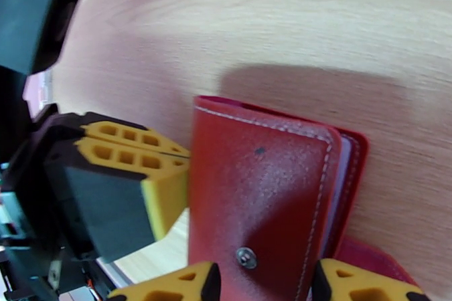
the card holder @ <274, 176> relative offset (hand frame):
0.2 centimeters right, 3.0 centimeters up, 1.8 centimeters forward.
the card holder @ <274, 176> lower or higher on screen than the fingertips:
Higher.
